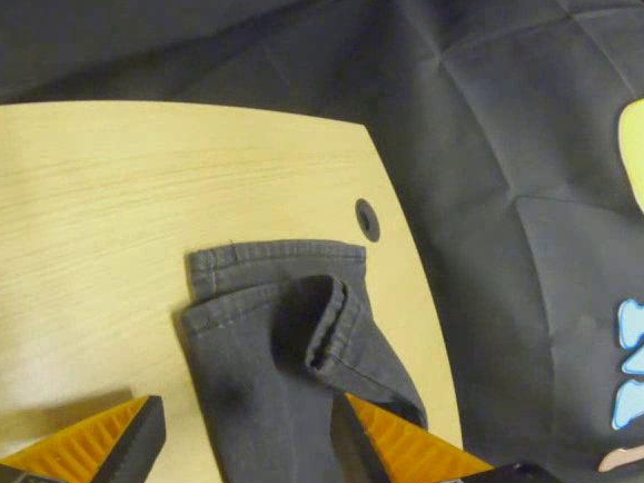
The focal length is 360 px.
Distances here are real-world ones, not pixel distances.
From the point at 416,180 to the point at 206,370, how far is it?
0.77m

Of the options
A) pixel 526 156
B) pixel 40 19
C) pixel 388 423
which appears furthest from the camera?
pixel 526 156

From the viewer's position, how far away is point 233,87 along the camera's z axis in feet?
3.42

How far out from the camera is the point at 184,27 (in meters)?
0.73

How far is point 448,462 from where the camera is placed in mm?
86

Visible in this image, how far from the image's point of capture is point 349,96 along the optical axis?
3.050ft

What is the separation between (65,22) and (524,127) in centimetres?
107.1

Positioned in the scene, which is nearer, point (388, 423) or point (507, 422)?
point (388, 423)

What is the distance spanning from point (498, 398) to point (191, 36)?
1350 millimetres

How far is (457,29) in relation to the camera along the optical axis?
2.492ft

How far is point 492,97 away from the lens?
74.6 cm

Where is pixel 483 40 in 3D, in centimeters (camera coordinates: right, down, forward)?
(45.7, -59.1, 73.0)

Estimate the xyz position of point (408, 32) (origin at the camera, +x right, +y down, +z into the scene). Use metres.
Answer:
(0.277, -0.660, 0.826)

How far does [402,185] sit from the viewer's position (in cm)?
86.0

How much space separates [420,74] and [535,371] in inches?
34.74

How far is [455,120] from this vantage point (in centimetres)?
79.5

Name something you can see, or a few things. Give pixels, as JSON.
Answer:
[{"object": "jeans", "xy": [266, 370]}]

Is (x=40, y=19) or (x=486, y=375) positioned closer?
(x=40, y=19)
